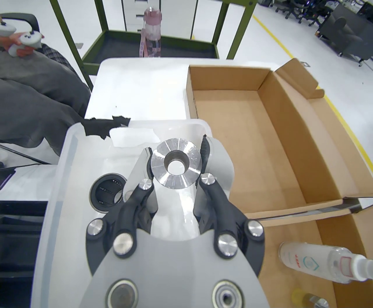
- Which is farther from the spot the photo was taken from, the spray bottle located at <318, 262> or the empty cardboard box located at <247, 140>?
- The empty cardboard box.
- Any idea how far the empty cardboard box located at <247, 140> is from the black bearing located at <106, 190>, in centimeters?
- 28.7 cm.
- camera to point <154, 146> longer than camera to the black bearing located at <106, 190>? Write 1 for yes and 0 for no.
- 1
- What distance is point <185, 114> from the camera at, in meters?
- 0.337 m.
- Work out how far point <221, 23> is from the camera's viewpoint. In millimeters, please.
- 694 mm.
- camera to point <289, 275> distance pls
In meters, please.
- 0.198 m.
